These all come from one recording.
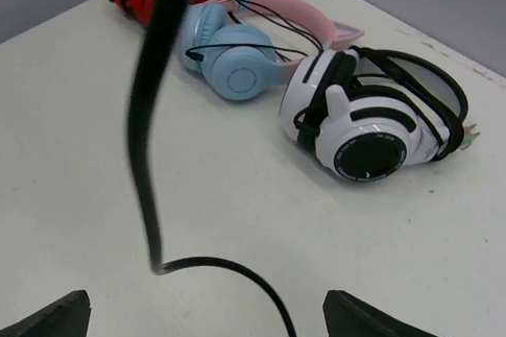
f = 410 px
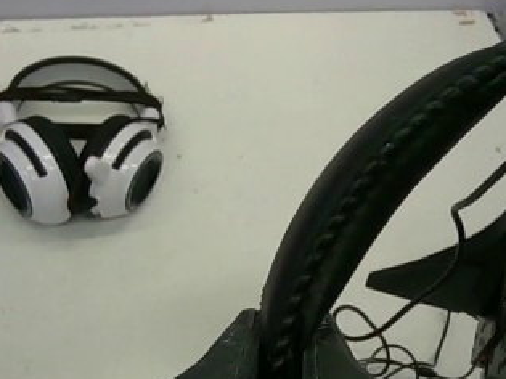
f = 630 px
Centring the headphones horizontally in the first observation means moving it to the left.
